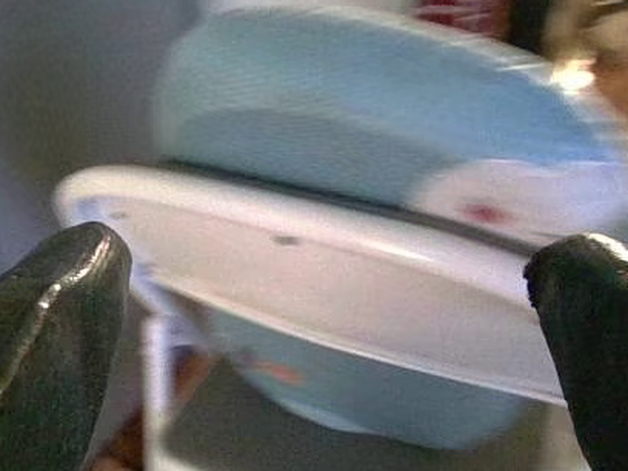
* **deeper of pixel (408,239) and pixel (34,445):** Pixel (408,239)
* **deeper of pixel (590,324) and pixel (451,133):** Pixel (451,133)
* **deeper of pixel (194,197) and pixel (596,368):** Pixel (194,197)
